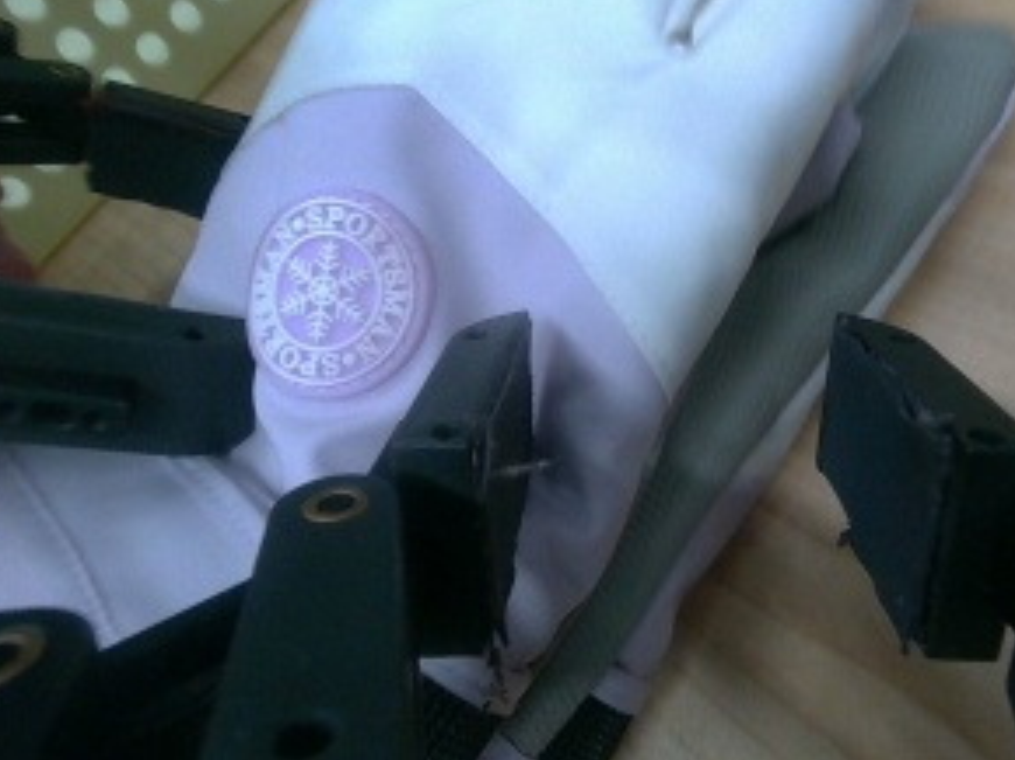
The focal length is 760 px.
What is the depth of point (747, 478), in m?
0.133
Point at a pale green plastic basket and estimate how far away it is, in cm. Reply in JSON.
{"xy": [138, 1], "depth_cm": 22.5}
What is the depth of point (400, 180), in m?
0.099
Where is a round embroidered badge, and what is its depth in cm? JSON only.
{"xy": [341, 285], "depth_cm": 9.8}
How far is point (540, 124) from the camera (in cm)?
9.8
